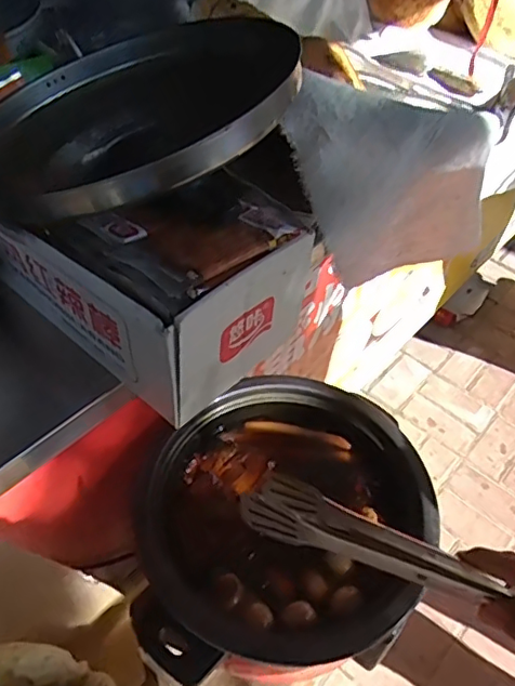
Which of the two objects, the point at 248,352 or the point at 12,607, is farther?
the point at 248,352

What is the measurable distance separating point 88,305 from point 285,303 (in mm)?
155

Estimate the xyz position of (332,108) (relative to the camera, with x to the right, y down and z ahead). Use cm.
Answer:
(7.7, -24.1, 62.5)

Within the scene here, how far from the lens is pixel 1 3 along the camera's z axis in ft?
2.89

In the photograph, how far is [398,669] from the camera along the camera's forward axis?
1.16 metres

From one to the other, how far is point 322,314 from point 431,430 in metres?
0.70

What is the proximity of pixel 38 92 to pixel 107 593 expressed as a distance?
440 mm

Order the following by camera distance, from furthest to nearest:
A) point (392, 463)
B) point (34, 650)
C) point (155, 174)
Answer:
point (392, 463)
point (155, 174)
point (34, 650)

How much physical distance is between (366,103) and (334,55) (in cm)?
14.8

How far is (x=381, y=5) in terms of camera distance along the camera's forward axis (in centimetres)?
102.5

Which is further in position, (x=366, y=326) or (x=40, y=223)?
(x=366, y=326)

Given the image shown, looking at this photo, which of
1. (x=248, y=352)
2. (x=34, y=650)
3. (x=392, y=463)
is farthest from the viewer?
(x=392, y=463)

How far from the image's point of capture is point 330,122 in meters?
0.63

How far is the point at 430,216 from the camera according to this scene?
0.69 metres

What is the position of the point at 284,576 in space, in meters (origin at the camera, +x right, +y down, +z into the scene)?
(0.029, 0.249, 0.664)

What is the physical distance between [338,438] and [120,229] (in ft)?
1.41

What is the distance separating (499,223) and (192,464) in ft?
4.28

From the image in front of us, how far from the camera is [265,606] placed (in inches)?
25.16

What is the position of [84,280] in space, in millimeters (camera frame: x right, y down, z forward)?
(-121, -44, 434)

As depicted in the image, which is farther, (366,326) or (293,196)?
(366,326)

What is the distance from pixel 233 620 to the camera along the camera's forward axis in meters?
0.60

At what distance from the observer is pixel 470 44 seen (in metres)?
0.96

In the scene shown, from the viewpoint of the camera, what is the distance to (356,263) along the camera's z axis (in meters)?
0.70
